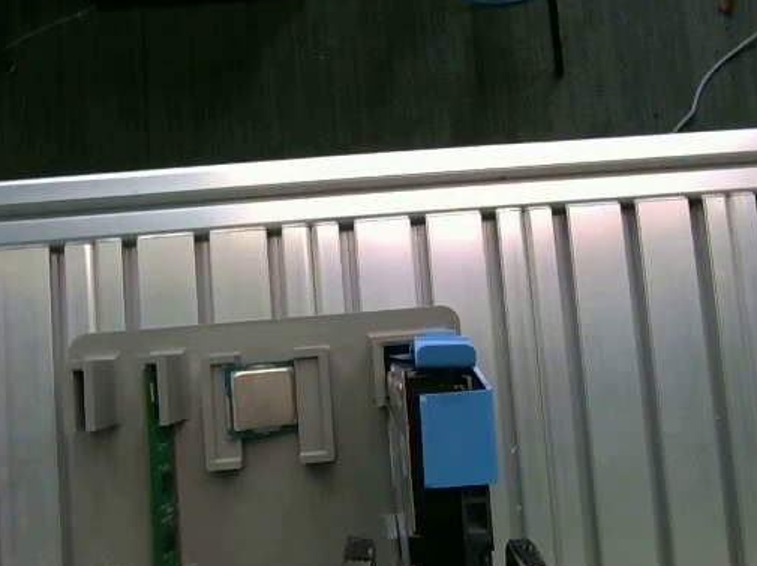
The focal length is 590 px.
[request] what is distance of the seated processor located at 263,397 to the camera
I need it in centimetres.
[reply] 30.0 cm
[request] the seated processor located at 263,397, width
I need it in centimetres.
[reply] 3.2 cm
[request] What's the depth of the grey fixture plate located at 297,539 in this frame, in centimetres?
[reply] 30.6 cm
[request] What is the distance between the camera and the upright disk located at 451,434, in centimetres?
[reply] 16.3 cm
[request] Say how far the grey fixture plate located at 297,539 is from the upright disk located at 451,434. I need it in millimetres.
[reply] 180 mm
